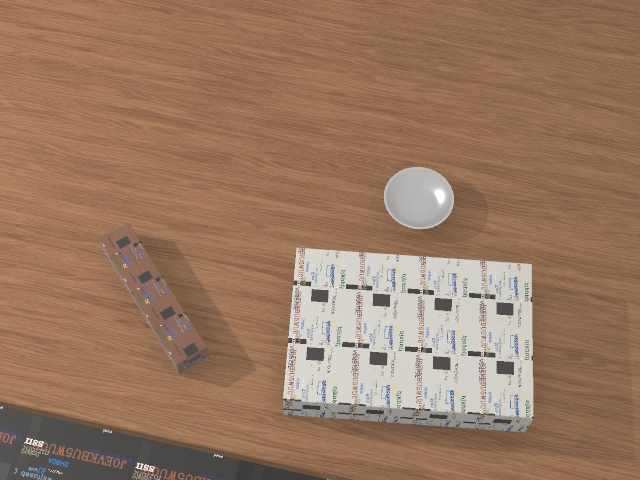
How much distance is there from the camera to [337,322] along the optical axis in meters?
1.35

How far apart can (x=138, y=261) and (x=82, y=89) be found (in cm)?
30.7

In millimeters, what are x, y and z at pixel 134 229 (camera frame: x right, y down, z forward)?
(-250, -14, 1467)

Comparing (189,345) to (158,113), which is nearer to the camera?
(189,345)

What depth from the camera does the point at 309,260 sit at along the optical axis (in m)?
1.38

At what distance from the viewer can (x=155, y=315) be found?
137.6 cm

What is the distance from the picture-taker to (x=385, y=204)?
1460 millimetres

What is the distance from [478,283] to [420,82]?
35.2 centimetres

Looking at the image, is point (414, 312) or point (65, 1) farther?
point (65, 1)

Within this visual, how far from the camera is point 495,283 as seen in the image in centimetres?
137.2

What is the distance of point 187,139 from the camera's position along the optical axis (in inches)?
60.19

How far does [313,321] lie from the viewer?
134.7 centimetres

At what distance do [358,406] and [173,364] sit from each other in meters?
0.25

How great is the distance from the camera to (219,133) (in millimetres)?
1534

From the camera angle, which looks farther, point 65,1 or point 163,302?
point 65,1

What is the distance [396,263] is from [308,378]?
18.9 centimetres

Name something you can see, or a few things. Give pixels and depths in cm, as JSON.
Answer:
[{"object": "box", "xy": [154, 298], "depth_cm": 138.6}]

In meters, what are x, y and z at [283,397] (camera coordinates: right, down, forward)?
(-0.044, 0.189, 1.305)
